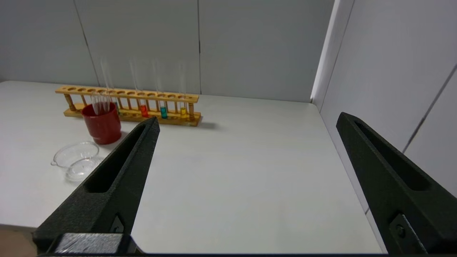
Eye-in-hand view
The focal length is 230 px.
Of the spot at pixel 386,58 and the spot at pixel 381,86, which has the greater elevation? the spot at pixel 386,58
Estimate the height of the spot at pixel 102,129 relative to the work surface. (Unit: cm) 5.1cm
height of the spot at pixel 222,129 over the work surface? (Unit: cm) 0.0cm
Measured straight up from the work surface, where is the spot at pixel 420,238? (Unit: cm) 31.5cm
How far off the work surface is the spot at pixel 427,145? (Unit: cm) 19.1cm
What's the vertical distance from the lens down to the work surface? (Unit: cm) 37.8cm
